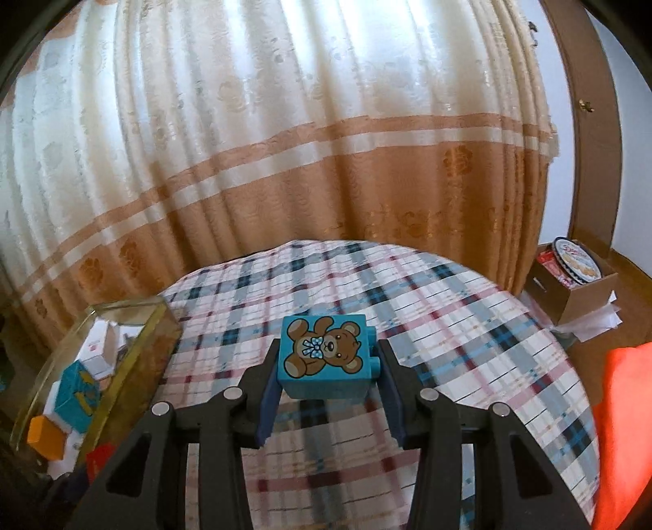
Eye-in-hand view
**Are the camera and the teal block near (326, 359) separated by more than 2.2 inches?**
yep

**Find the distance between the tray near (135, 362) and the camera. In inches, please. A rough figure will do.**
7

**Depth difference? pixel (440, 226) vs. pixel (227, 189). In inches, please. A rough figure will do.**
7

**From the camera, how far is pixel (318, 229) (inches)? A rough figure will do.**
17

